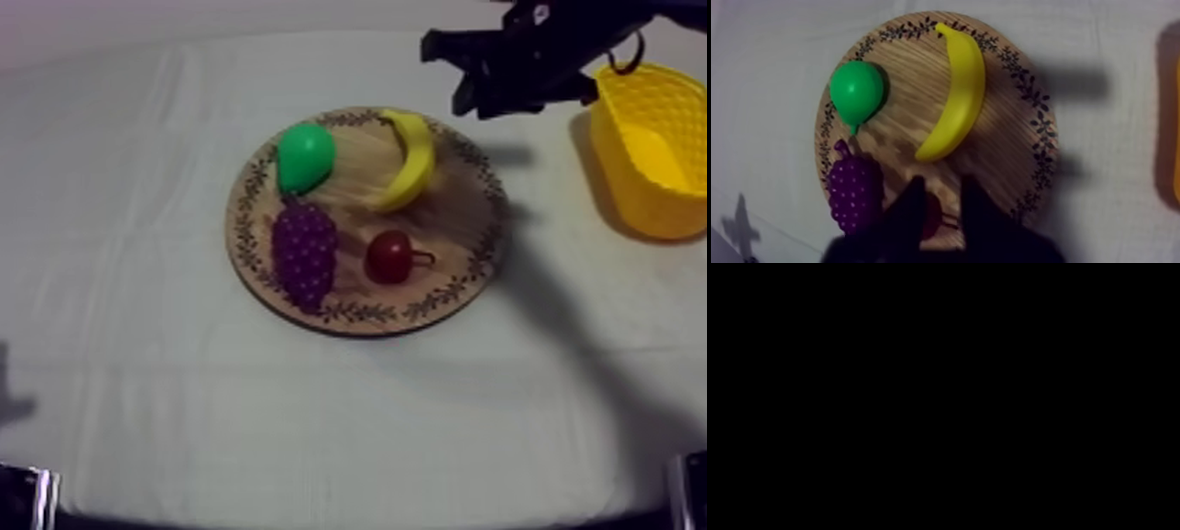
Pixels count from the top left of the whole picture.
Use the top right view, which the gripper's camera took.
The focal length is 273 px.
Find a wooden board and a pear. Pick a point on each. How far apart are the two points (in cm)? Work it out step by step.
Wooden board: pixel (900, 78), depth ~ 31.1 cm
Pear: pixel (857, 87), depth ~ 26.9 cm
Difference across the image ~ 4.2 cm
Depth difference = 31.1 - 26.9 = 4.2 cm
Distance = sqrt(difference across the image**2 + depth difference**2) = sqrt(4.2**2 + 4.2**2) = 5.9 cm
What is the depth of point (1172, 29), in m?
0.219
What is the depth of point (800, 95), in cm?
37.1
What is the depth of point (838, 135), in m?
0.334
